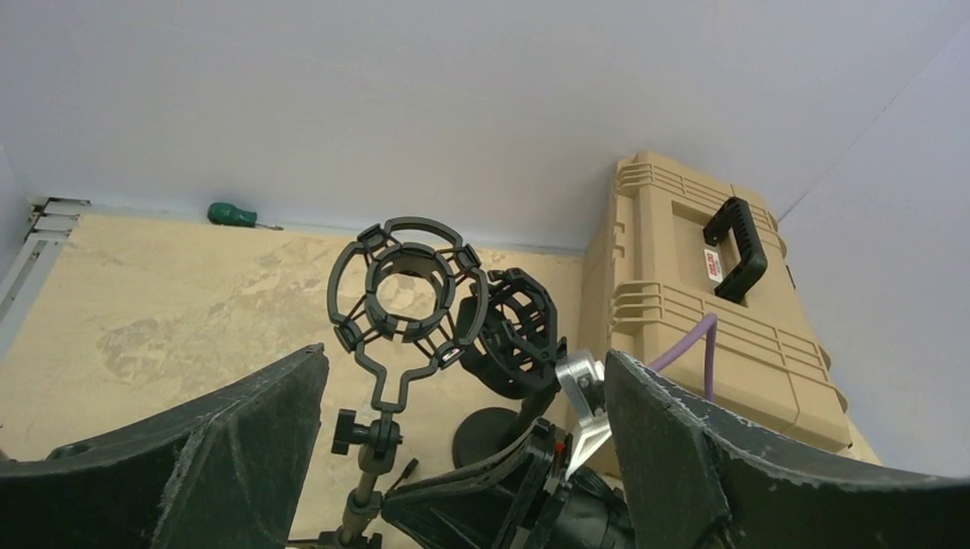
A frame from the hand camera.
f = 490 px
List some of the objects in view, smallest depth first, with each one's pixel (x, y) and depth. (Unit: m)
- black microphone shock mount: [518, 342]; 0.359 m
- beige plastic case: [646, 283]; 0.502 m
- green screwdriver: [219, 213]; 0.662 m

